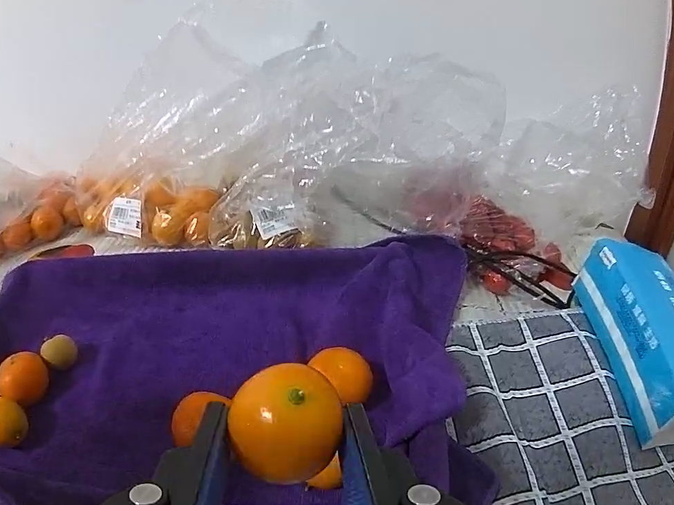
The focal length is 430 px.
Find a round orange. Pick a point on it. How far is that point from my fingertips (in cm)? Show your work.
Where the fingertips would meet: pixel (288, 424), depth ~ 12.9 cm
Round orange: pixel (285, 412), depth ~ 10.2 cm
Ahead = object depth - fingertip depth = 10.2 - 12.9 = -2.7 cm
Right of the fingertips ~ -0.1 cm
Down from the fingertips ~ -1.1 cm
Distance = sqrt(ahead**2 + right**2 + down**2) = sqrt((-2.7)**2 + (-0.1)**2 + (-1.1)**2) = 2.9 cm
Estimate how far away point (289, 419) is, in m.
0.101
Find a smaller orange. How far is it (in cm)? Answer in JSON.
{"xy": [22, 375], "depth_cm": 24.7}
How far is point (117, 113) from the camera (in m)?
0.374
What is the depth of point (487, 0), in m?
0.312
